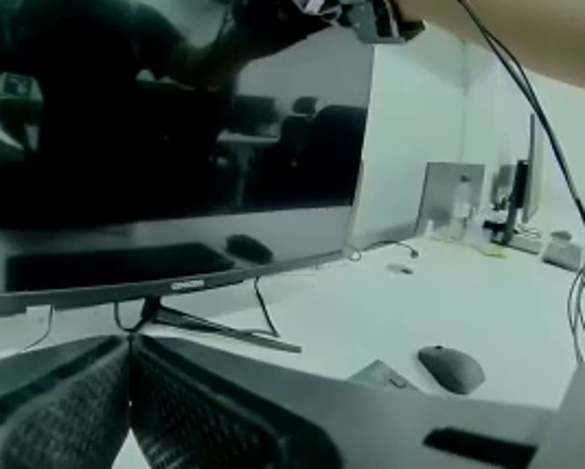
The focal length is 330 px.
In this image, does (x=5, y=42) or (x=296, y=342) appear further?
(x=296, y=342)

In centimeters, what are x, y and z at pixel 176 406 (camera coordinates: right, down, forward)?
(-2.8, 5.0, 8.8)

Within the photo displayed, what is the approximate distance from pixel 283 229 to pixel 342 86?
233 millimetres

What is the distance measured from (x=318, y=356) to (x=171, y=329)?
0.22 metres

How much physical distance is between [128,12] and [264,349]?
474mm

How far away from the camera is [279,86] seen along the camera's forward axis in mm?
412

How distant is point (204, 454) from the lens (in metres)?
0.08

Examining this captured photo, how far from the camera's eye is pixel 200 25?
0.987 ft

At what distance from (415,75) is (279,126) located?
4.722 ft

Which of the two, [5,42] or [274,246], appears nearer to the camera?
[5,42]

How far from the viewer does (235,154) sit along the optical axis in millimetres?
393

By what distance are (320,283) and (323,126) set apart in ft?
1.26

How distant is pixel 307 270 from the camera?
2.746 ft

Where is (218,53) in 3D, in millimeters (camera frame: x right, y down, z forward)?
(-68, -197, 329)

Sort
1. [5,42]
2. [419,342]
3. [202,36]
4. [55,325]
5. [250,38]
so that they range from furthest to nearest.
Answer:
1. [419,342]
2. [55,325]
3. [250,38]
4. [202,36]
5. [5,42]

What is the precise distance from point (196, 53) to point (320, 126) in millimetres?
232

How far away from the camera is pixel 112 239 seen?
311 millimetres

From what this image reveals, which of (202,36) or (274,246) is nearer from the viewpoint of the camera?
(202,36)

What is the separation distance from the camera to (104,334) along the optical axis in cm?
42.6

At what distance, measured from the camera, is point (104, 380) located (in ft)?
0.28

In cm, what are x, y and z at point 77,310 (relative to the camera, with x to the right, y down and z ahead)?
(-32.4, 13.6, 45.4)

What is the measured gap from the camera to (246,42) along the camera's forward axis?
1.156 ft

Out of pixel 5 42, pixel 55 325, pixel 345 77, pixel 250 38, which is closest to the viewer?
pixel 5 42
